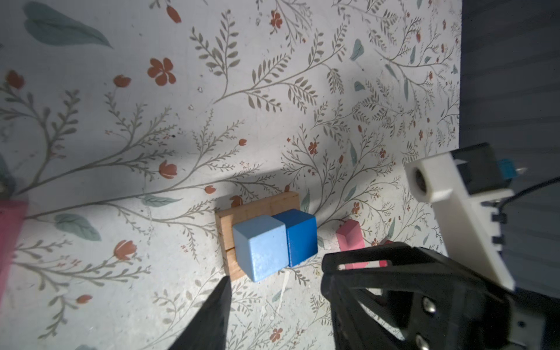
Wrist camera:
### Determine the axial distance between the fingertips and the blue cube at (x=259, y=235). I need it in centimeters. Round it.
About 4 cm.

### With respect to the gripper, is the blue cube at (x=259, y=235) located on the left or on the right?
Left.

